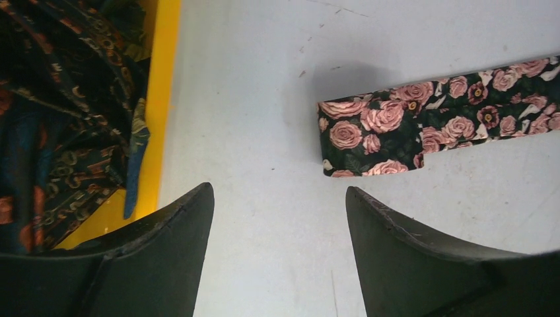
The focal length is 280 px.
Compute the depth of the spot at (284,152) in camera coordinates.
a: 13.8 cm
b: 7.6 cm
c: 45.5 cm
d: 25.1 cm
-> d
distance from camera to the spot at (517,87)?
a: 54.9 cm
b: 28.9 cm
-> b
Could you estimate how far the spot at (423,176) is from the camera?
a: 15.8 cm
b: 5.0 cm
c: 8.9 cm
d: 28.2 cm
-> d
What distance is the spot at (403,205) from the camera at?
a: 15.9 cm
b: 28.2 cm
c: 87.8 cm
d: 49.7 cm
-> b
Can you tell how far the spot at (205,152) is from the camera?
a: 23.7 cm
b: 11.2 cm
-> a
